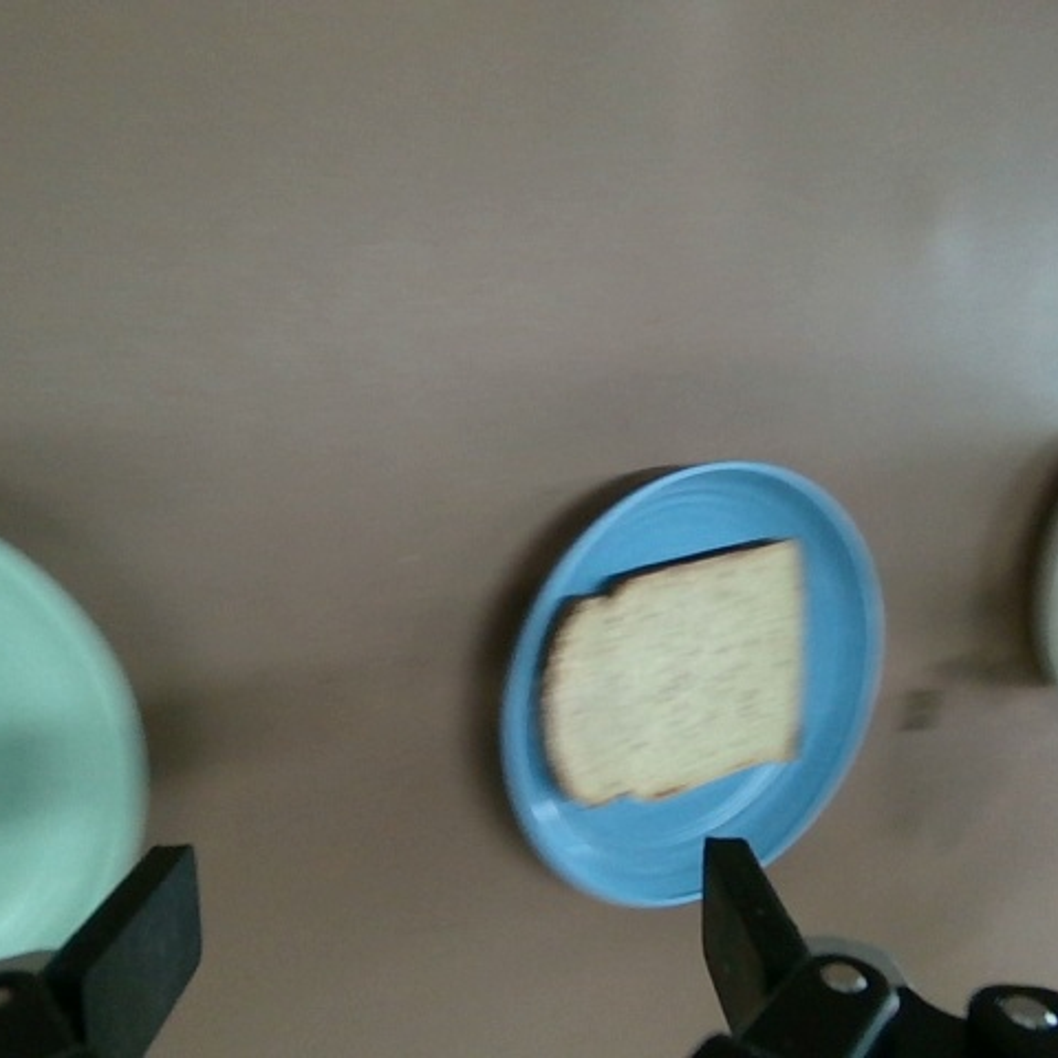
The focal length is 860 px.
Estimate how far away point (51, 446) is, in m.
0.264
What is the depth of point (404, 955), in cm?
35.2
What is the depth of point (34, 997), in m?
0.104
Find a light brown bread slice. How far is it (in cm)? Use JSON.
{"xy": [671, 677], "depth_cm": 37.0}
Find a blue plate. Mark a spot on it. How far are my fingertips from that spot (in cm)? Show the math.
Where the fingertips would meet: at (456, 861), depth ≈ 16.4 cm
Blue plate: at (627, 849), depth ≈ 38.2 cm
Ahead = object depth - fingertip depth = 38.2 - 16.4 = 21.8 cm
Right of the fingertips ≈ 6.3 cm
Down from the fingertips ≈ 7.7 cm
Straight-line distance = sqrt(ahead^2 + right^2 + down^2) = sqrt(21.8^2 + 6.3^2 + 7.7^2) = 24.0 cm
